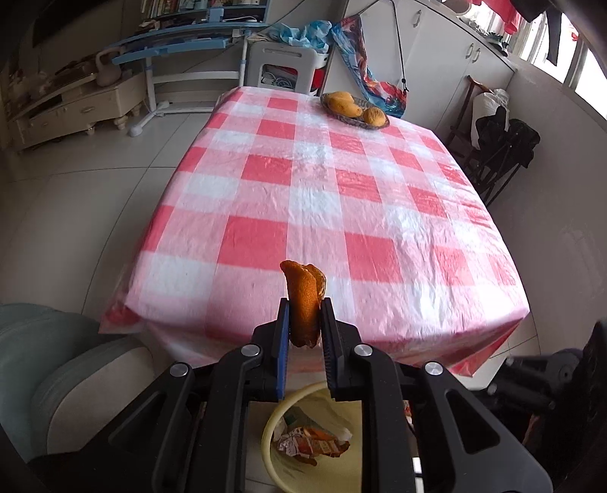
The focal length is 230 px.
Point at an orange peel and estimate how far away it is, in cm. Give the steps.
Position in the image: (304, 303)
Edges: (301, 264), (313, 346)
Apparent size = √((313 - 301)² + (346 - 264)²) = 83 px
Physical size ≈ 4.5 cm
Distance = focal length × physical size / apparent size = 230 × 4.5 / 83 = 12.5 cm
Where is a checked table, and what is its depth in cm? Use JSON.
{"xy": [342, 197], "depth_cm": 26.5}
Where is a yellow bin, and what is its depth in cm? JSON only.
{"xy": [271, 429], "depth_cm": 24.3}
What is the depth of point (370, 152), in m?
0.346
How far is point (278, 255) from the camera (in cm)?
20.0
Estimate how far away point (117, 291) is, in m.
0.156
